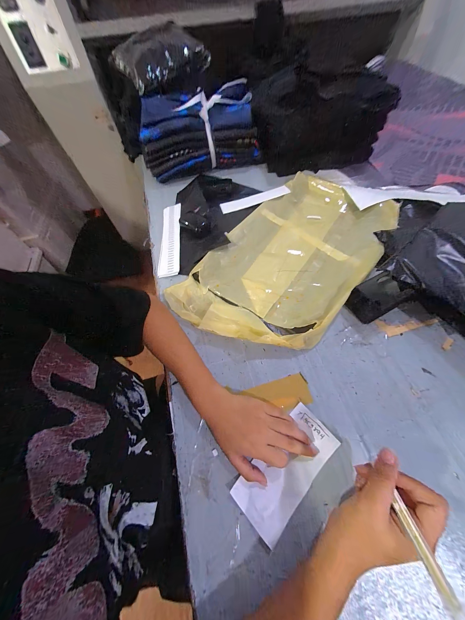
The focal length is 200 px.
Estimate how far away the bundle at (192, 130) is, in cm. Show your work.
Endpoints: (140, 143), (253, 120)
Actual size ≈ 34.5 cm
Size in the image = √((253 − 140)² + (143 − 120)²) = 115 px
Distance = focal length × actual size ÷ size in the image = 200 × 34.5 ÷ 115 = 60.0 cm
